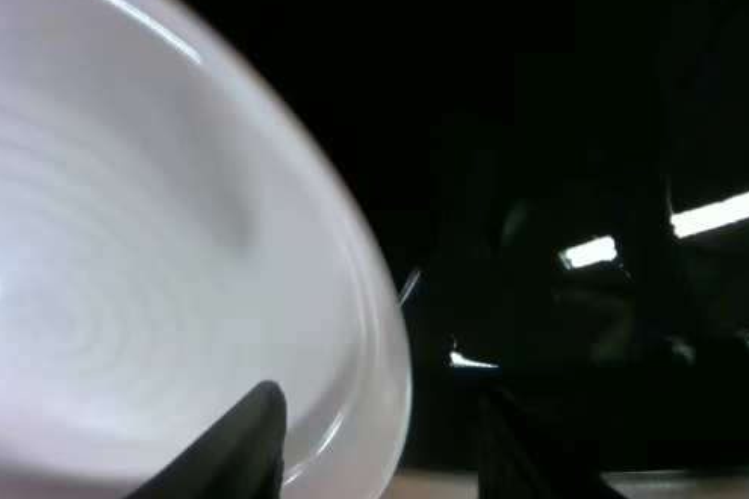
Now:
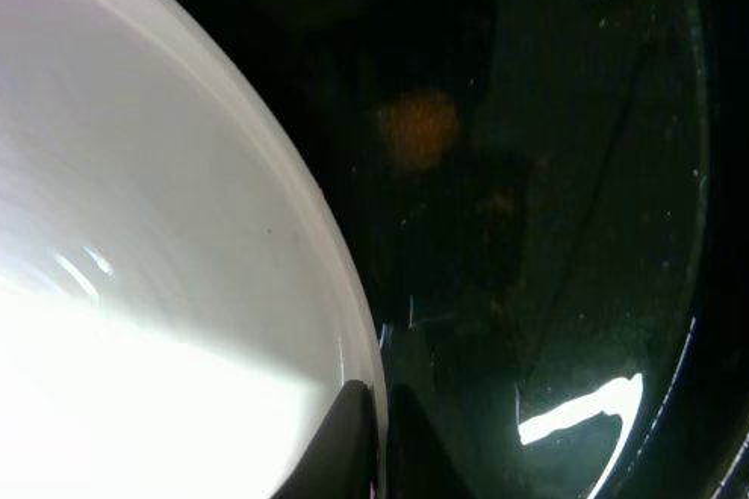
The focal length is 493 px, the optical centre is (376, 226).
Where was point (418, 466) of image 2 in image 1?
on the gripper
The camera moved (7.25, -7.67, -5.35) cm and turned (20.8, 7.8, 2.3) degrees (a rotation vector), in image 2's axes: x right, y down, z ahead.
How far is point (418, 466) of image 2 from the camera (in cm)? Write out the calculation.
In image 1: it moves with the camera, so can't triangulate
Depth ≈ 6.2 cm
